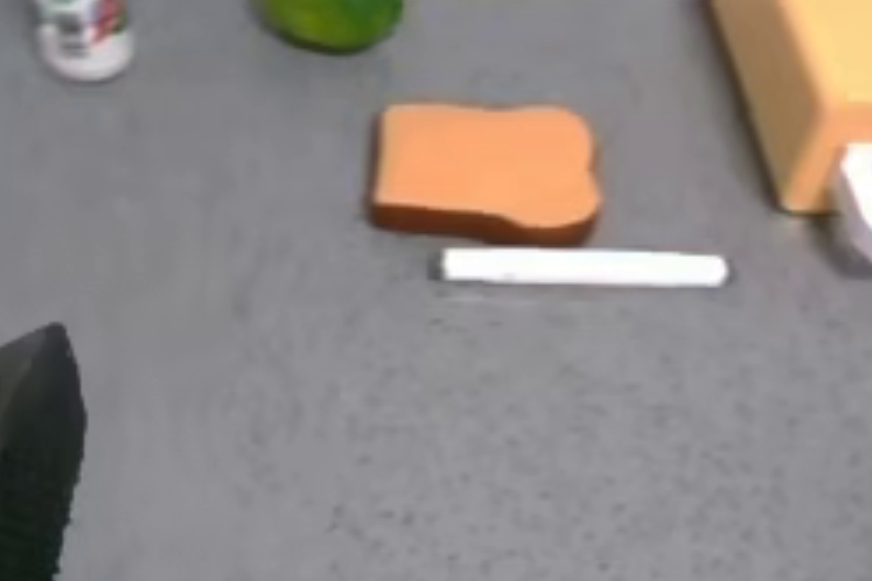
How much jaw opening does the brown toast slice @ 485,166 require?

11.1cm.

